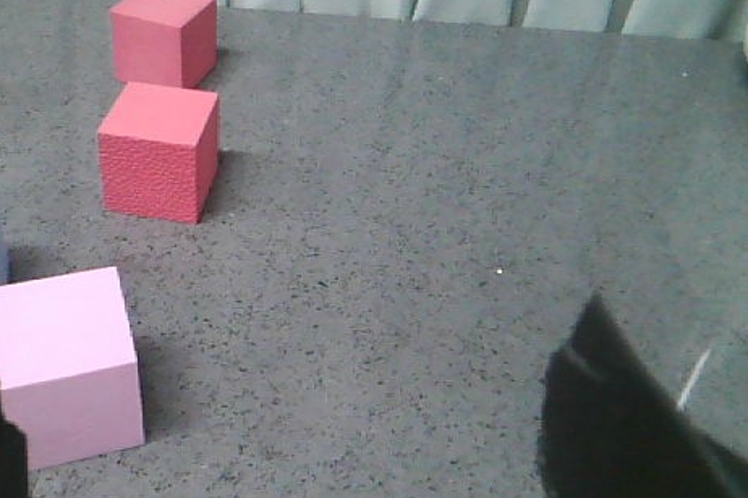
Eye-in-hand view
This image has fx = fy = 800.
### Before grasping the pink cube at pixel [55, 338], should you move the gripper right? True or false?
false

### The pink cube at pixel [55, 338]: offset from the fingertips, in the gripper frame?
left 9.2 cm, down 10.4 cm, forward 20.1 cm

